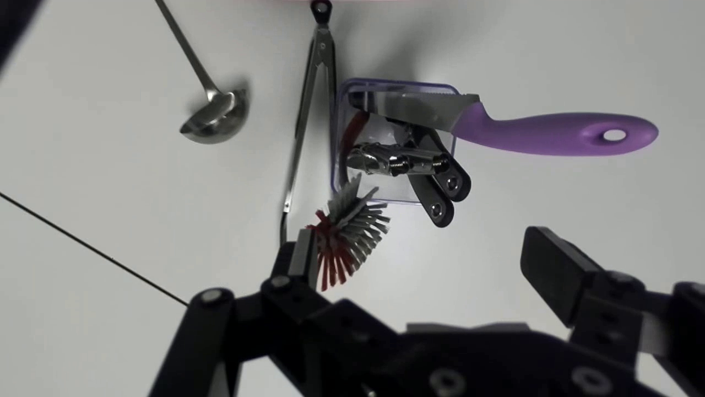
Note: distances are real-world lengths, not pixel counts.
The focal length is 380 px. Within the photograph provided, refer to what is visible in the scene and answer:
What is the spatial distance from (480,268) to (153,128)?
1.587ft

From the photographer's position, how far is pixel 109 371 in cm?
59.1

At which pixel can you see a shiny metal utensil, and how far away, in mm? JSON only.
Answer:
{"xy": [380, 159], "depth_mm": 319}

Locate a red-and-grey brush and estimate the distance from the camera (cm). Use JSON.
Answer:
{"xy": [352, 237], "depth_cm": 28.7}

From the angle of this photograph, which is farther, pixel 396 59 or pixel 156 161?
pixel 156 161

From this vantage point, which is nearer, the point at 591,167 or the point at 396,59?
the point at 396,59

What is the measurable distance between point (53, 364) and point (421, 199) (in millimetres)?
637

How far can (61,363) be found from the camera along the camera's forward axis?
0.587 m

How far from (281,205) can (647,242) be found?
1.690 ft

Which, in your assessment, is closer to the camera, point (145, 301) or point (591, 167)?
point (591, 167)

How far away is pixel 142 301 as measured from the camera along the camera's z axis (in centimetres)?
55.7

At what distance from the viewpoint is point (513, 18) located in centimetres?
45.4

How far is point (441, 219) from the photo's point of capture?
303 mm

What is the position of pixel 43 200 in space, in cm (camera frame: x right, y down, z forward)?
(-41.2, 0.3, 51.4)

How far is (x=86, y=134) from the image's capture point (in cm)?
49.0

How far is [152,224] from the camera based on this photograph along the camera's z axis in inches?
20.58

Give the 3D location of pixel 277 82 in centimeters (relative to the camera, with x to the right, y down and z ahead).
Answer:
(-8.7, -14.4, 47.2)

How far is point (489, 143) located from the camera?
11.28 inches

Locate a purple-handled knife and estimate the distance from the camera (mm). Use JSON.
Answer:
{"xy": [551, 134], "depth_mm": 238}

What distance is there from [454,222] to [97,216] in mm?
494
